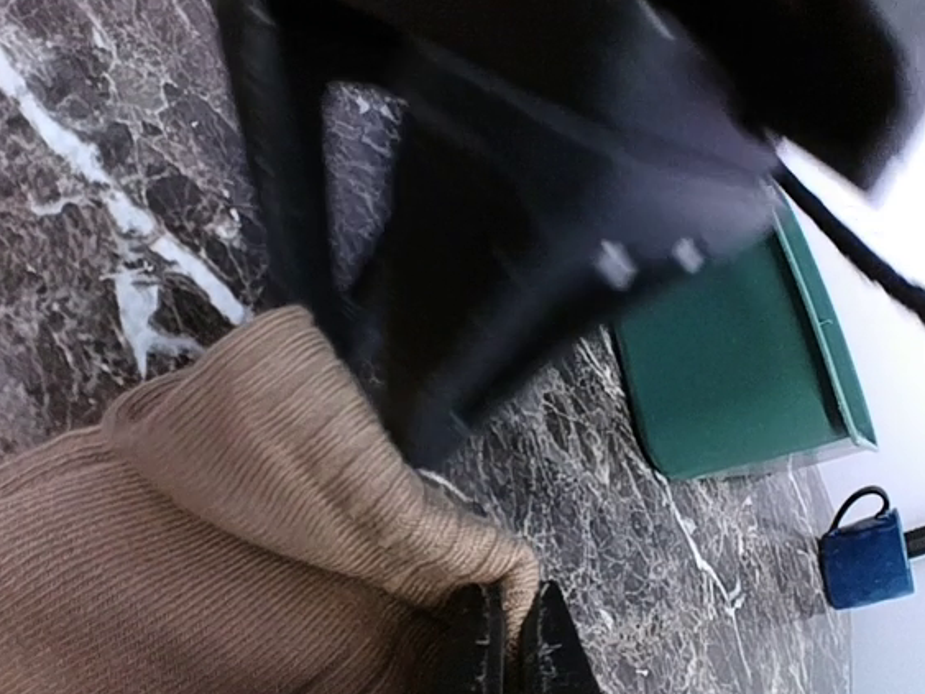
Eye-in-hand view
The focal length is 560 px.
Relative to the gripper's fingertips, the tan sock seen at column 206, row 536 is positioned 4 cm left, 3 cm up and 1 cm back.
